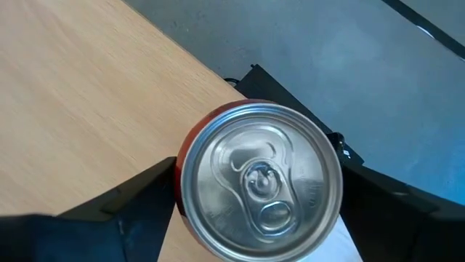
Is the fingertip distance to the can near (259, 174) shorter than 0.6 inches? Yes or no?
no
